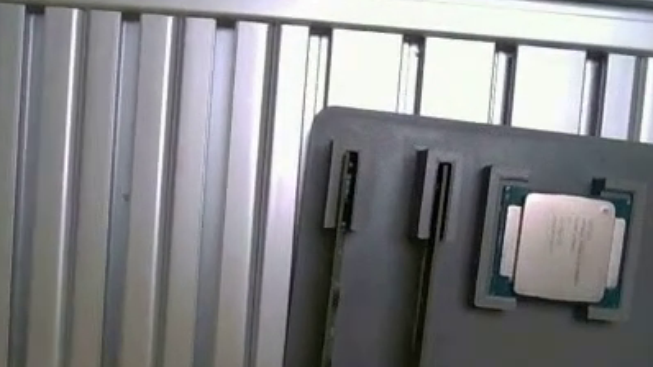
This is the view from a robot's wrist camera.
Query: How broad is the square silver processor chip? Use mm.
Result: roughly 38 mm
Query: camera to the square silver processor chip distance pls
Use mm.
Result: roughly 258 mm
